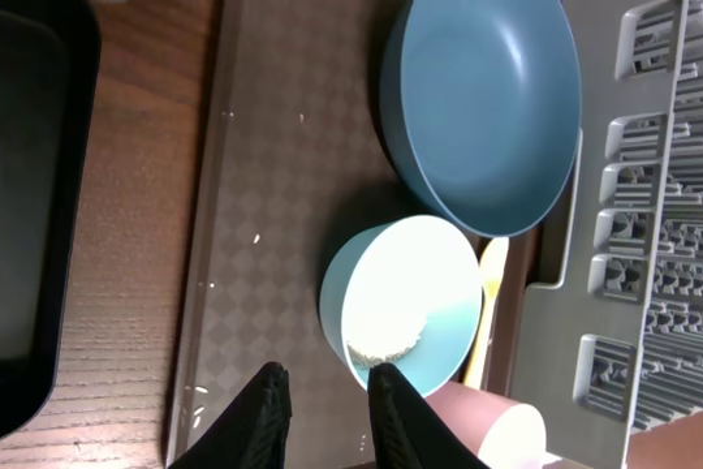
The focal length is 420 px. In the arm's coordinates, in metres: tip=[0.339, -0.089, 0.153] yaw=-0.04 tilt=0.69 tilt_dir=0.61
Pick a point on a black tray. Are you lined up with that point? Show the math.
Black tray: at (3, 54)
Spot straight below the gripper: (159, 281)
Error right in the image ~ -0.065 m
Error up in the image ~ 0.107 m
Image right, in the arm's axes = (cos(yaw), sin(yaw)) = (cos(-0.04), sin(-0.04)) = (0.999, -0.040)
Image up, in the arm's axes = (-sin(yaw), cos(yaw)) = (0.040, 0.999)
Move = error right * image right + error up * image up = -0.065 * (0.999, -0.040) + 0.107 * (0.040, 0.999) = (-0.061, 0.109) m
Goal = tip + move = (0.339, -0.089) + (-0.061, 0.109) = (0.278, 0.020) m
Length of the move = sqrt((-0.061)**2 + 0.109**2) = 0.125 m
Lined up (within 0.02 m)? 0.125 >= 0.02, so no
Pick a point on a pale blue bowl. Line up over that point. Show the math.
Pale blue bowl: at (414, 253)
Spot straight below the gripper: (159, 281)
Error right in the image ~ 0.161 m
Error up in the image ~ 0.010 m
Image right, in the arm's axes = (cos(yaw), sin(yaw)) = (cos(-0.04), sin(-0.04)) = (0.999, -0.040)
Image up, in the arm's axes = (-sin(yaw), cos(yaw)) = (0.040, 0.999)
Move = error right * image right + error up * image up = 0.161 * (0.999, -0.040) + 0.010 * (0.040, 0.999) = (0.161, 0.004) m
Goal = tip + move = (0.339, -0.089) + (0.161, 0.004) = (0.500, -0.085) m
Length of the move = sqrt(0.161**2 + 0.004**2) = 0.161 m
Lined up before moving (within 0.02 m)? 0.161 >= 0.02, so no
